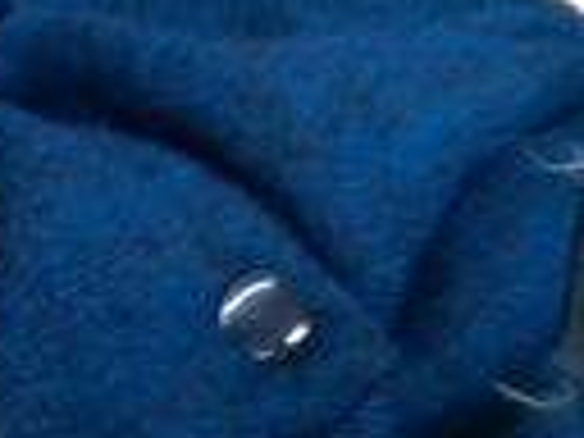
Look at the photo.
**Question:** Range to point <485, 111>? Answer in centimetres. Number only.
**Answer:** 14.5

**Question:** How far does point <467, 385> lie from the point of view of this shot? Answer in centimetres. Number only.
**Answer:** 13.8

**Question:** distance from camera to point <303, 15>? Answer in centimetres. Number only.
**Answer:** 17.8

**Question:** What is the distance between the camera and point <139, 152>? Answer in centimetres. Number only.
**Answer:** 14.1

